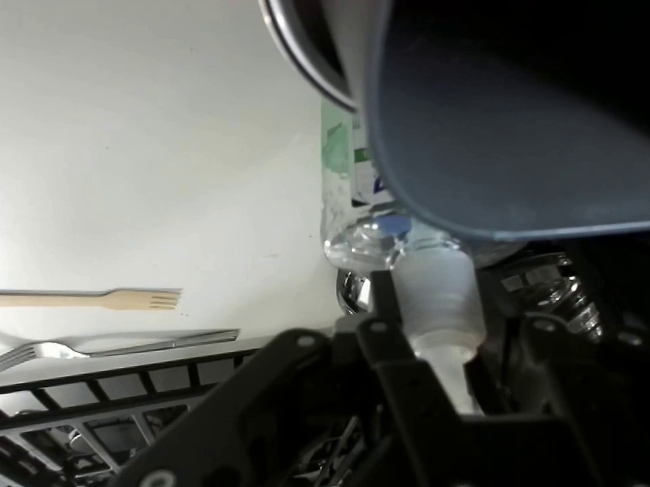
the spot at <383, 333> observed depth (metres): 0.124
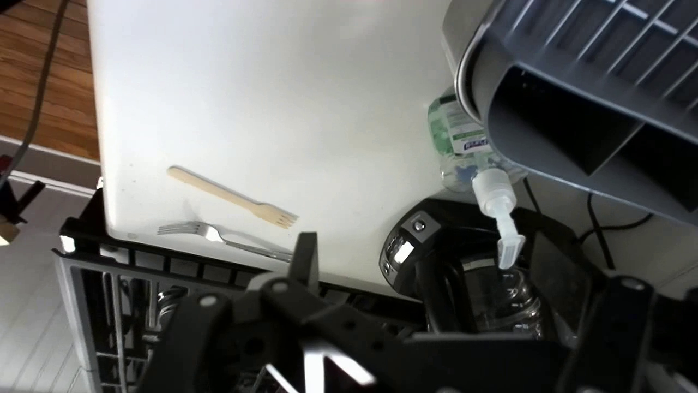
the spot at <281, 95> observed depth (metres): 0.388
